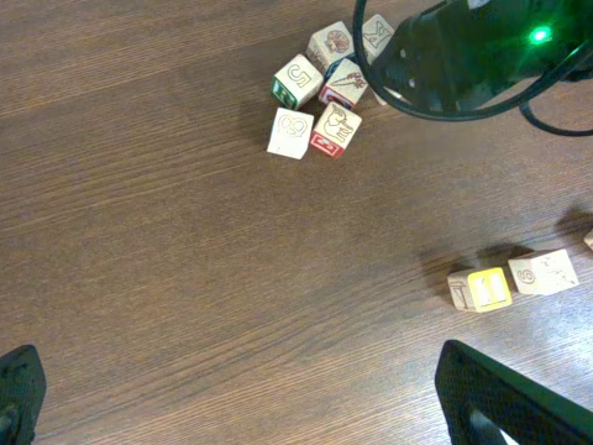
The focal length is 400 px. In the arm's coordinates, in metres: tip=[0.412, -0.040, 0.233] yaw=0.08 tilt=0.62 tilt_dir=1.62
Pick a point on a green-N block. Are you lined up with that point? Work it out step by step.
Green-N block: at (282, 93)
Spot straight below the gripper: (236, 311)
Gap right in the picture ≈ 0.038 m
Gap up in the picture ≈ 0.184 m
Picture right, in the arm's axes = (cos(yaw), sin(yaw)) = (cos(0.08), sin(0.08)) = (0.997, 0.080)
Picture up, in the arm's axes = (-sin(yaw), cos(yaw)) = (-0.080, 0.997)
Move = gap right × picture right + gap up × picture up = 0.038 × (0.997, 0.080) + 0.184 × (-0.080, 0.997) = (0.023, 0.186) m
New position = tip + move = (0.412, -0.040) + (0.023, 0.186) = (0.435, 0.146) m
Distance to move = √(0.023² + 0.186²) = 0.187 m
Lined up (within 0.02 m)? 0.187 ≥ 0.02, so no
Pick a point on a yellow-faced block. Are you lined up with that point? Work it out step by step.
Yellow-faced block: at (479, 286)
Spot straight below the gripper: (236, 311)
Gap right in the picture ≈ 0.188 m
Gap up in the picture ≈ 0.022 m
Picture right, in the arm's axes = (cos(yaw), sin(yaw)) = (cos(0.08), sin(0.08)) = (0.997, 0.080)
Picture up, in the arm's axes = (-sin(yaw), cos(yaw)) = (-0.080, 0.997)
Move = gap right × picture right + gap up × picture up = 0.188 × (0.997, 0.080) + 0.022 × (-0.080, 0.997) = (0.186, 0.037) m
New position = tip + move = (0.412, -0.040) + (0.186, 0.037) = (0.598, -0.003) m
Distance to move = √(0.186² + 0.037²) = 0.190 m
Lined up (within 0.02 m)? 0.190 ≥ 0.02, so no
